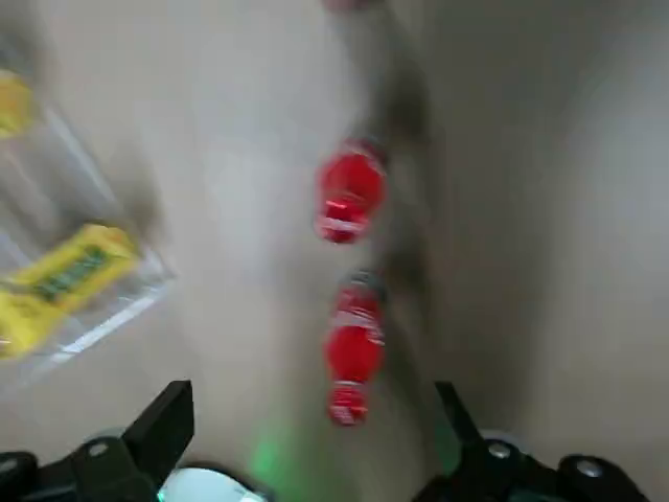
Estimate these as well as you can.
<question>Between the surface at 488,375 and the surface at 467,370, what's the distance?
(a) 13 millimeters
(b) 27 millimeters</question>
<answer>b</answer>
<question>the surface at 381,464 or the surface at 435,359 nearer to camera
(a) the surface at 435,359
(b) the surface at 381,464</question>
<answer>a</answer>
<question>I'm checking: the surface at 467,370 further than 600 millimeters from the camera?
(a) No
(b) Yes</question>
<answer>a</answer>
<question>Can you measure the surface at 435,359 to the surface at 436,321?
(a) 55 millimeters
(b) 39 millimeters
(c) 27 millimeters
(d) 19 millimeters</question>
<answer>a</answer>
